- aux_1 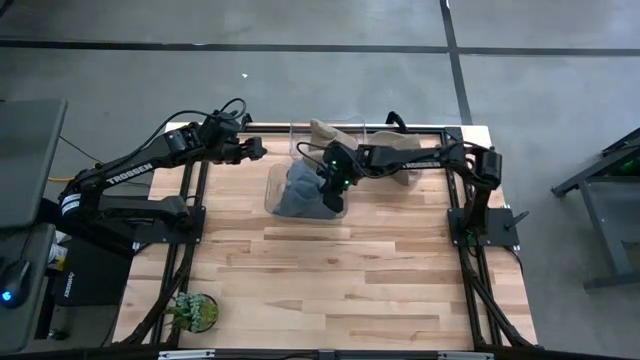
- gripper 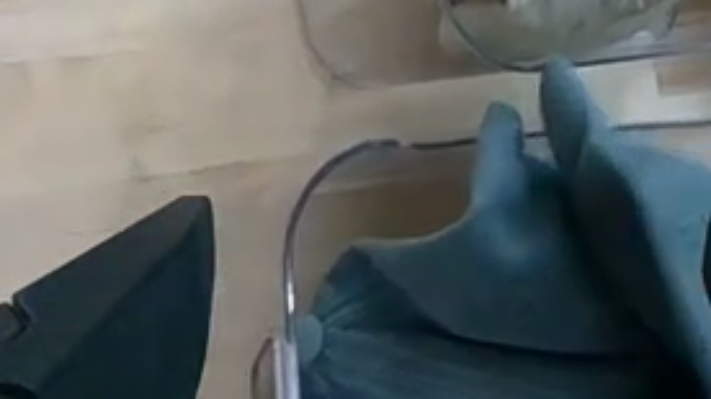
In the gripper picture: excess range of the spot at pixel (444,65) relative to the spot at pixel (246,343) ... 0.05 m.
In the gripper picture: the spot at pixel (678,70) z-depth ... 0.44 m.
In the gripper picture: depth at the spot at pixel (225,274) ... 0.31 m.
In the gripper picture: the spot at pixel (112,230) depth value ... 0.29 m.
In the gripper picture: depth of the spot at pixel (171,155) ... 0.30 m.
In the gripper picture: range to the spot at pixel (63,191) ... 0.29 m.
